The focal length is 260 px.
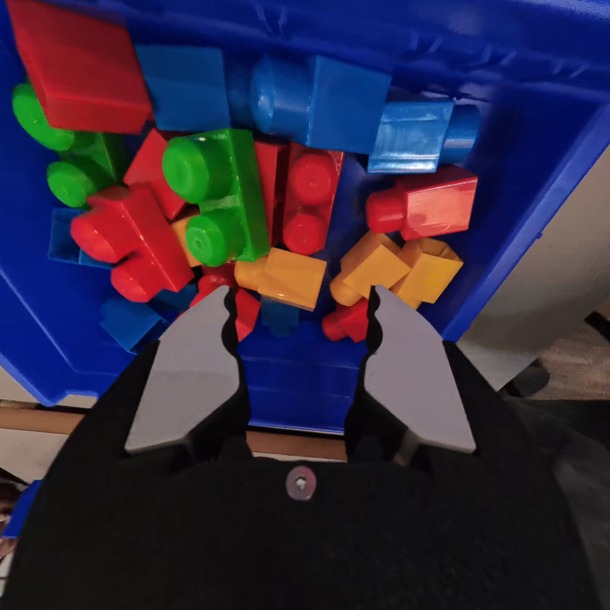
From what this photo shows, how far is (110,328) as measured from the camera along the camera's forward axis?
0.184m

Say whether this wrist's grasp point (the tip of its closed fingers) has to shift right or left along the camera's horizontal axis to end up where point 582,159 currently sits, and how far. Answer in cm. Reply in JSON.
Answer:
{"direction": "right", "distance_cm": 13.0}

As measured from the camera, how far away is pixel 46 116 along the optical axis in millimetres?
113

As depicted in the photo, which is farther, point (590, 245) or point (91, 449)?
point (590, 245)

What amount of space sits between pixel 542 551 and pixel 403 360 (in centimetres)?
4.6

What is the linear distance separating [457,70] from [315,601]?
6.20 inches

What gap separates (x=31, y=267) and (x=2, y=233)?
23 millimetres

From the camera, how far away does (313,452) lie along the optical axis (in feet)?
1.371

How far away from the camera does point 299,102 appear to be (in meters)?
0.108

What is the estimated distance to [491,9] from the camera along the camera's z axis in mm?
60

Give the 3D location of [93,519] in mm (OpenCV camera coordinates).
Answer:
(-39, 40, 47)

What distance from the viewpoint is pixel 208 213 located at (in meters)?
0.128

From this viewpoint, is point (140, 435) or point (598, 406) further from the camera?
point (598, 406)

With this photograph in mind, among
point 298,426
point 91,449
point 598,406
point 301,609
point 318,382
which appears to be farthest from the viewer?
point 598,406

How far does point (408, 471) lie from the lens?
5.1 cm

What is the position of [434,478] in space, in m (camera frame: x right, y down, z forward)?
(0.025, 0.034, 0.050)

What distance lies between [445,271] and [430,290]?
18 millimetres

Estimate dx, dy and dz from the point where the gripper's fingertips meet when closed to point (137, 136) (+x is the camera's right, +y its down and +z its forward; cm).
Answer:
(-10.4, -9.6, 1.7)

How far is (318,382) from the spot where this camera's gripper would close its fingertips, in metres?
0.101

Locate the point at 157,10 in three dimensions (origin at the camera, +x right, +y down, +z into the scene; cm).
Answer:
(-5.2, -10.4, 9.0)

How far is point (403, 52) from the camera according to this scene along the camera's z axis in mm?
90

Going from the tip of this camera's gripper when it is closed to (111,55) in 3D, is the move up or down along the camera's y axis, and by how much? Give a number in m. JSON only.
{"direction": "up", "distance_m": 0.096}

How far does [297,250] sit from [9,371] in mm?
185

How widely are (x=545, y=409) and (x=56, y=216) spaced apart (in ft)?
1.339

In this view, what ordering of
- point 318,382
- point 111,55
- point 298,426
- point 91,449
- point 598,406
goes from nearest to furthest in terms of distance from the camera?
1. point 91,449
2. point 111,55
3. point 298,426
4. point 318,382
5. point 598,406

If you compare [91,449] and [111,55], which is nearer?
[91,449]

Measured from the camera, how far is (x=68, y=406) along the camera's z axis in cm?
41.8
